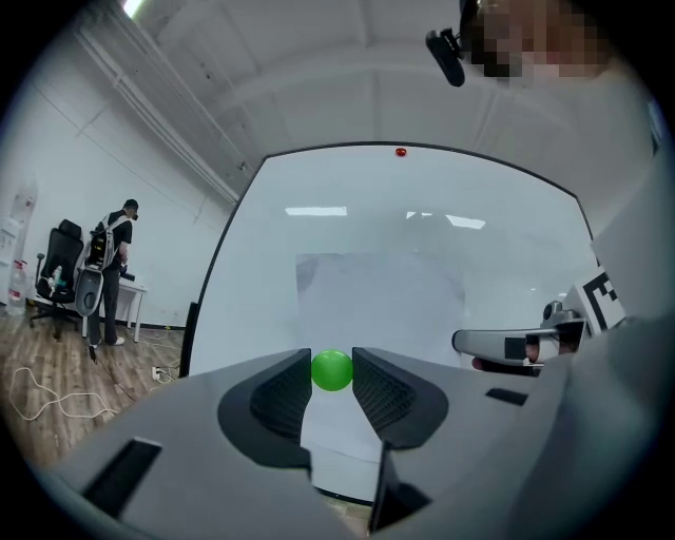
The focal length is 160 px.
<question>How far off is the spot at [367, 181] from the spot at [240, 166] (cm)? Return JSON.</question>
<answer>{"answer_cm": 262.0}</answer>
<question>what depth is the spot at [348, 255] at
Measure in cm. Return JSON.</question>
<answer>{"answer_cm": 30.3}</answer>
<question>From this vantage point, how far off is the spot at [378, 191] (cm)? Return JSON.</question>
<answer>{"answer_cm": 33.4}</answer>
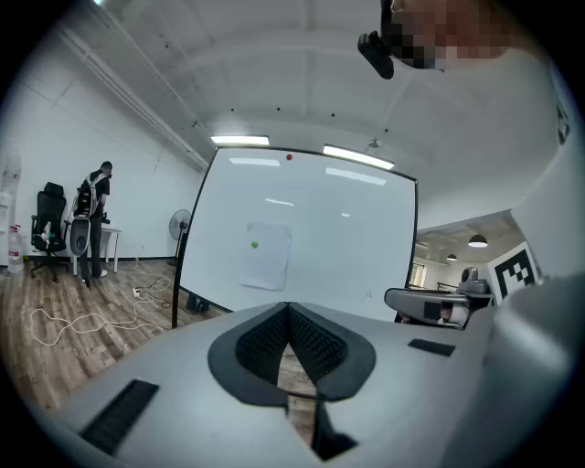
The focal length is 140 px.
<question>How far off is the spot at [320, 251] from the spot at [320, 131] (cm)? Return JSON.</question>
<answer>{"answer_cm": 313.4}</answer>
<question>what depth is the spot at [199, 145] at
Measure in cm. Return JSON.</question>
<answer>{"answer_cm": 297.4}</answer>
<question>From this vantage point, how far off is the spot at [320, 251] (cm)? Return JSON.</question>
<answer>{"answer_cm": 59.3}</answer>
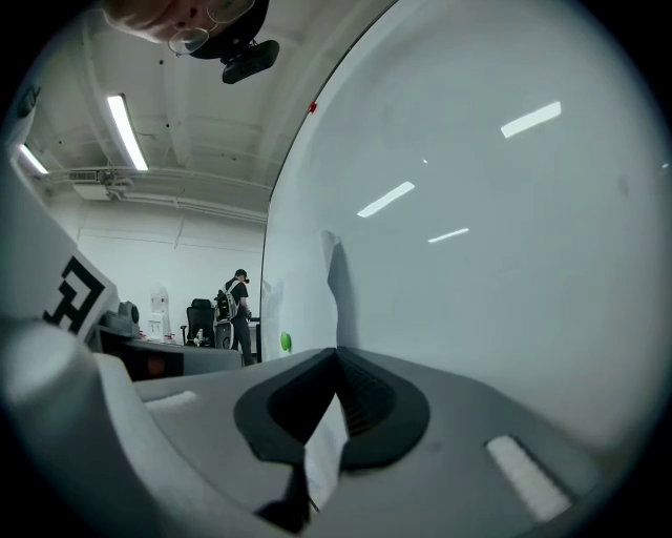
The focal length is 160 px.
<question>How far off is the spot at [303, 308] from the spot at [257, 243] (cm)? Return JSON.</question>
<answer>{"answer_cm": 350.9}</answer>
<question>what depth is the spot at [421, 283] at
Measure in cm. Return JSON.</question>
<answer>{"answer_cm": 6.2}</answer>
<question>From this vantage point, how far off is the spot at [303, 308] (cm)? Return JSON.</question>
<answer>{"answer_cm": 16.7}</answer>
